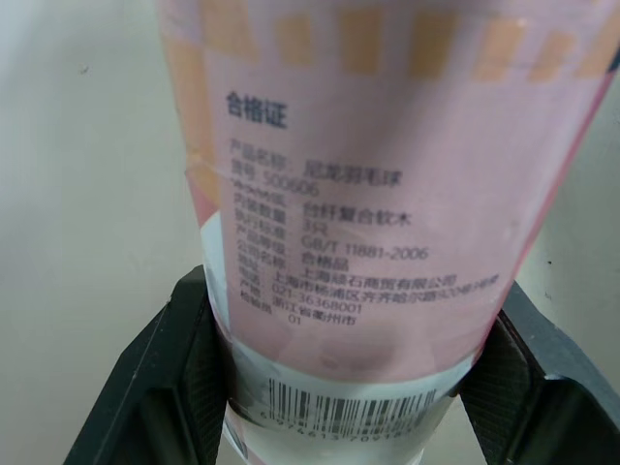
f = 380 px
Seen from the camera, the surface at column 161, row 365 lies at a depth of 0.058 metres.
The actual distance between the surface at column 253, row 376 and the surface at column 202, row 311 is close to 0.014 metres.
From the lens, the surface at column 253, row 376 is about 0.063 metres away.
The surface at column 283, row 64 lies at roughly 0.041 metres from the camera.
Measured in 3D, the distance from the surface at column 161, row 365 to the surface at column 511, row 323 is 0.058 metres.
